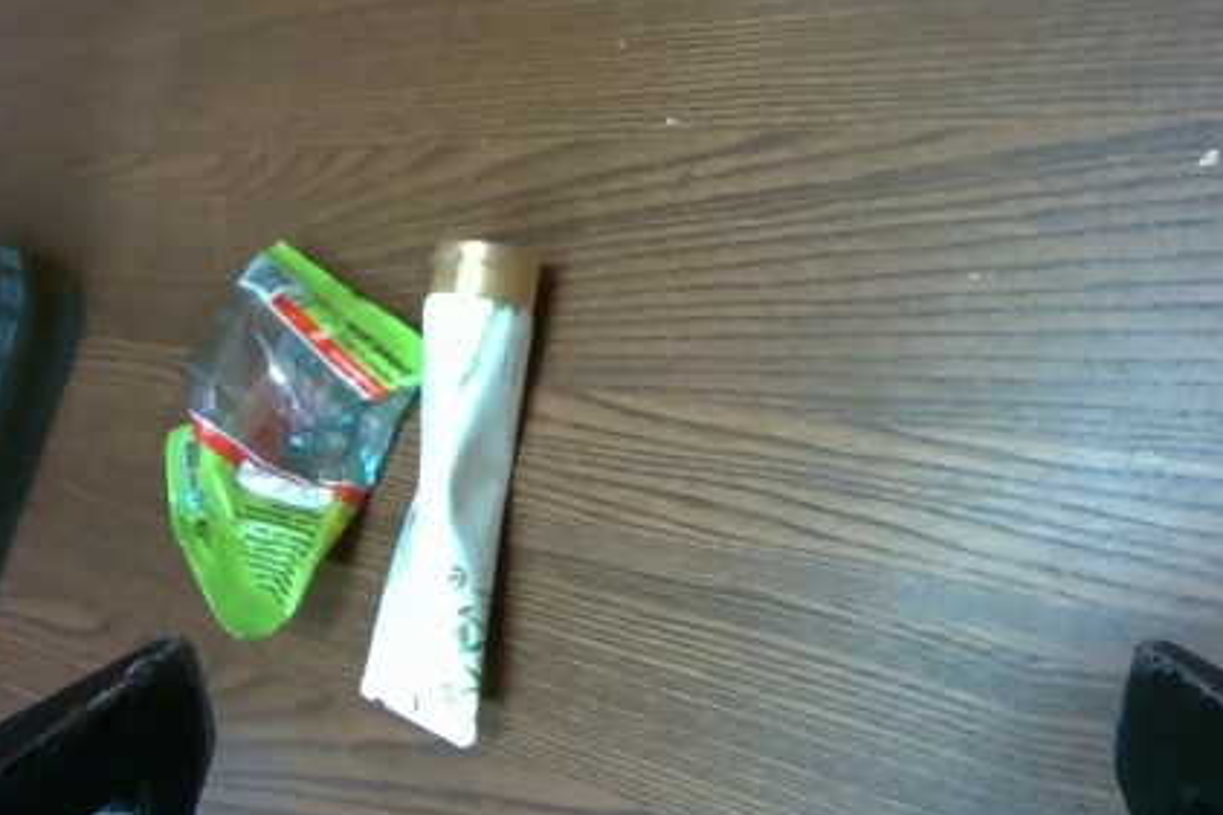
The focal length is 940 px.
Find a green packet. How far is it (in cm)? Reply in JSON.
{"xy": [308, 355], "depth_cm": 46.1}
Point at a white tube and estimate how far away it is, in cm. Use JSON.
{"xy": [424, 659], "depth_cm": 39.9}
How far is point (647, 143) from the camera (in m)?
0.435
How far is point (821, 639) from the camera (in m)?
0.353
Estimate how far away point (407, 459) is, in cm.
46.0
